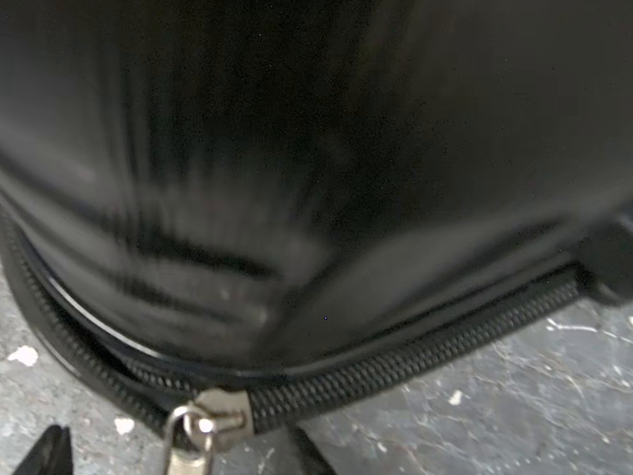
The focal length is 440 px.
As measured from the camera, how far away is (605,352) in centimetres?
25.6

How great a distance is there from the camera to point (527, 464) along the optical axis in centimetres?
22.5

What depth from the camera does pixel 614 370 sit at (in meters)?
0.26

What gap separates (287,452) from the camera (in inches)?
3.67

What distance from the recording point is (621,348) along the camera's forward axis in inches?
10.25

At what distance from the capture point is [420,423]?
0.21 m

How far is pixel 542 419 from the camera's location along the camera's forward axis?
0.768 feet

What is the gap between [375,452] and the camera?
0.20m
